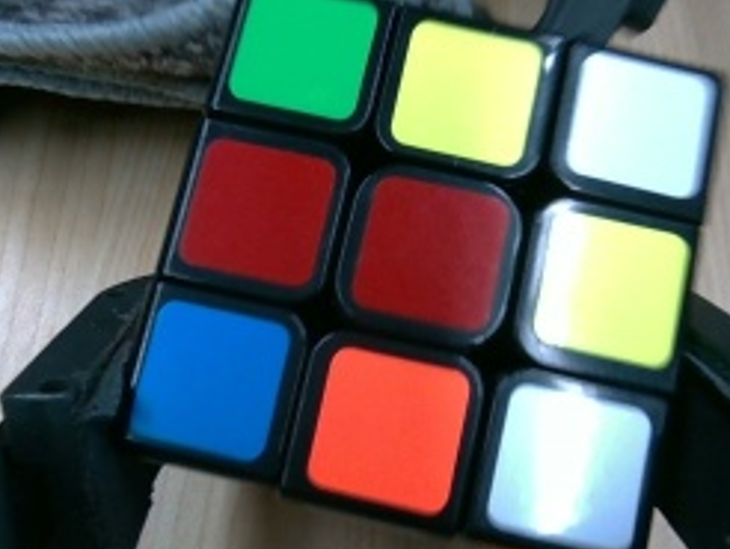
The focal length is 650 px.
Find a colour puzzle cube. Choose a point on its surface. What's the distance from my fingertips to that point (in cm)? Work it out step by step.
Where the fingertips would meet: at (399, 375), depth ~ 11.4 cm
Colour puzzle cube: at (410, 339), depth ~ 6.4 cm
Forward = object depth - fingertip depth = 6.4 - 11.4 = -5.0 cm
Right of the fingertips ~ -0.3 cm
Down from the fingertips ~ -0.7 cm
Total distance = sqrt(forward**2 + right**2 + down**2) = sqrt((-5.0)**2 + (-0.3)**2 + (-0.7)**2) = 5.1 cm
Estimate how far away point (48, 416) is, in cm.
6.3
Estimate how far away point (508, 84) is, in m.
0.067
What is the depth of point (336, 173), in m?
0.067
